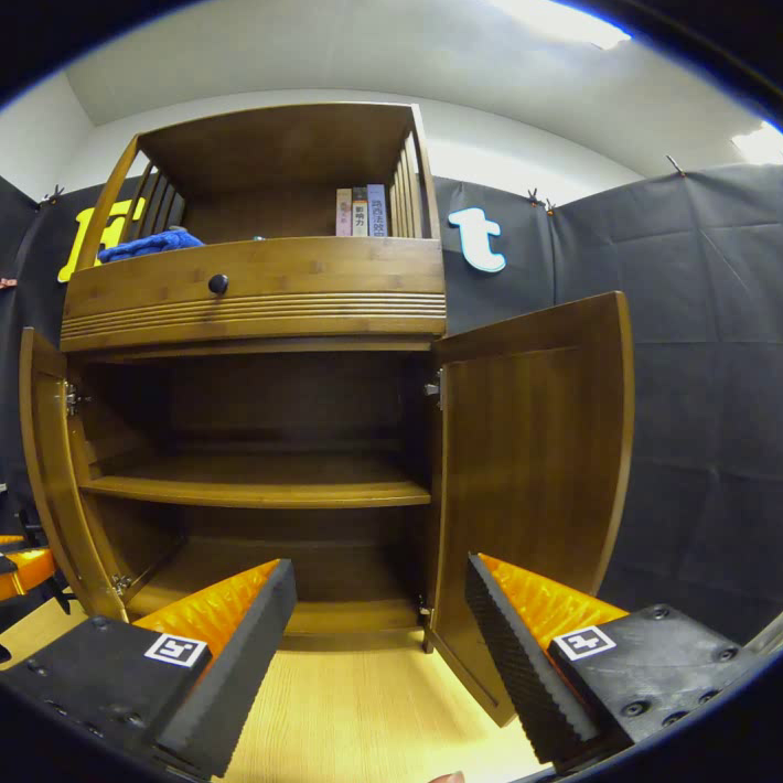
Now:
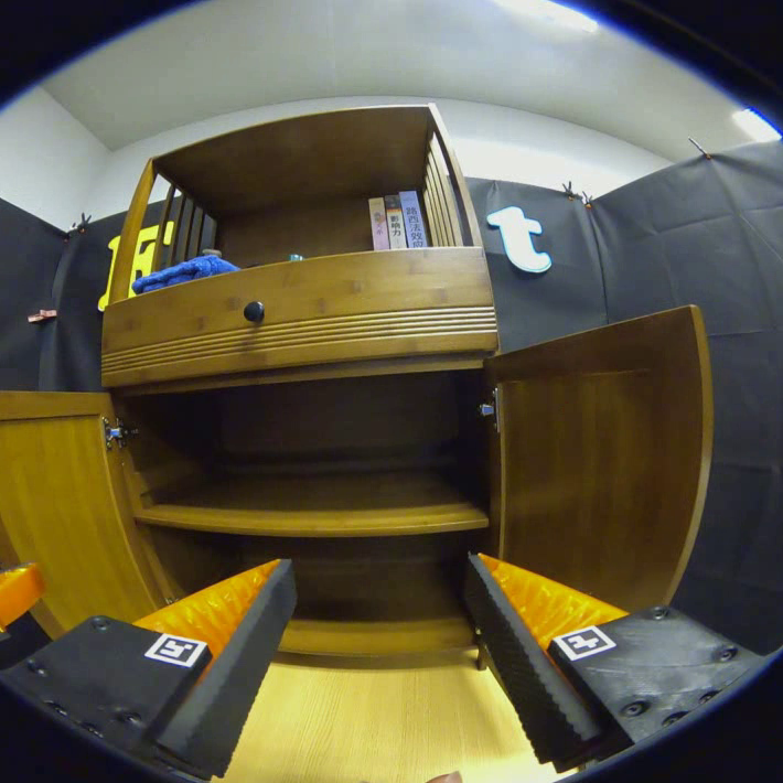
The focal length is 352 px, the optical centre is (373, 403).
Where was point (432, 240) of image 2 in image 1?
[393, 232]
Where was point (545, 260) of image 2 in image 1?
[499, 261]
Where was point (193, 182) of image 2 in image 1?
[171, 161]
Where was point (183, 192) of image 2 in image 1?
[159, 170]
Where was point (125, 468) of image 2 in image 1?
[75, 436]
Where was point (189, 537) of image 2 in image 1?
[135, 510]
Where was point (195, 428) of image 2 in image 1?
[146, 402]
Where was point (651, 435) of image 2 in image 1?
[580, 400]
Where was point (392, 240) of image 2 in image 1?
[354, 229]
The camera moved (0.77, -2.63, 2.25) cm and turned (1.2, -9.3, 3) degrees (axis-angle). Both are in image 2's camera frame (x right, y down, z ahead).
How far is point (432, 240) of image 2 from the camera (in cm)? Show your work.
Same point in image 1: (393, 232)
Lens distortion: too large to triangulate
Depth by eye ≈ 64.7 cm
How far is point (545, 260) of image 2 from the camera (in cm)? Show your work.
Same point in image 1: (499, 261)
Lens distortion: too large to triangulate
Depth by eye ≈ 95.8 cm
